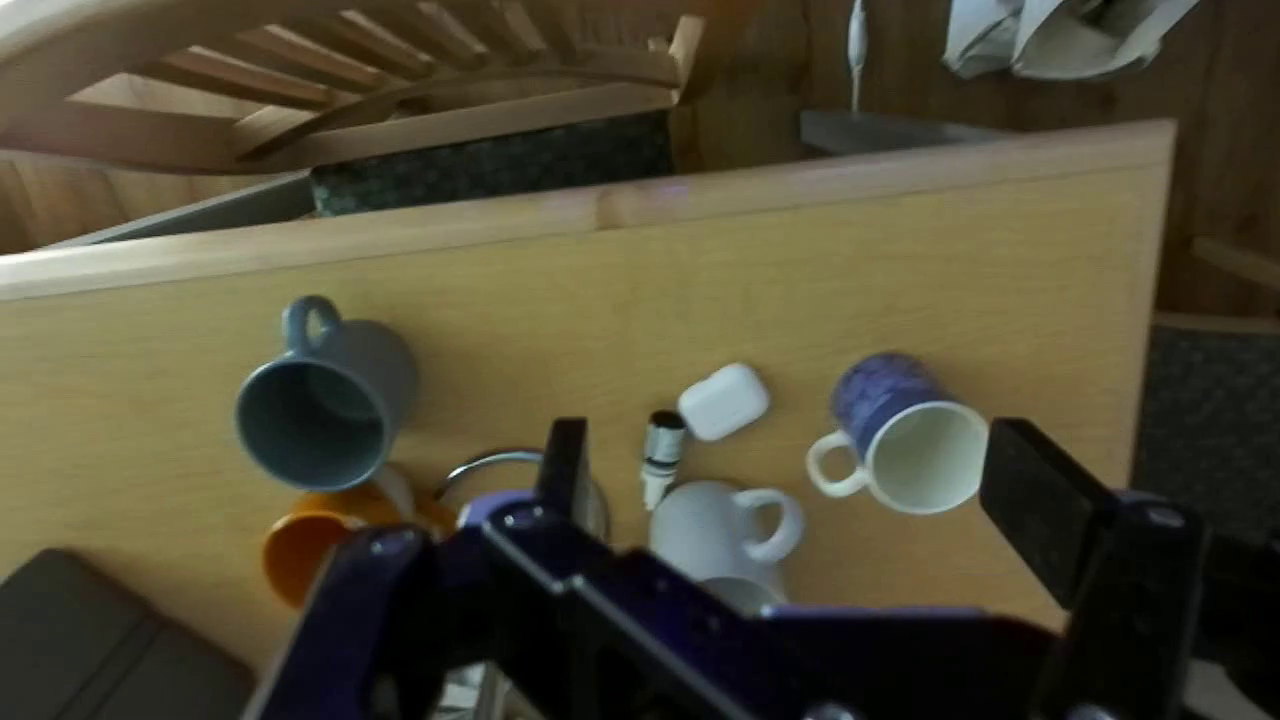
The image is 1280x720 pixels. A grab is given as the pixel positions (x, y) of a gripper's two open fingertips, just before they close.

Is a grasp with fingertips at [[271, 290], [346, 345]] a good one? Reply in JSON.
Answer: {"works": false, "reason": "finger_hits_object"}

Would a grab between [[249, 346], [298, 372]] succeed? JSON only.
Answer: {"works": true}

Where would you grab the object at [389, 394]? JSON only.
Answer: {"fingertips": [[346, 388], [400, 347]]}

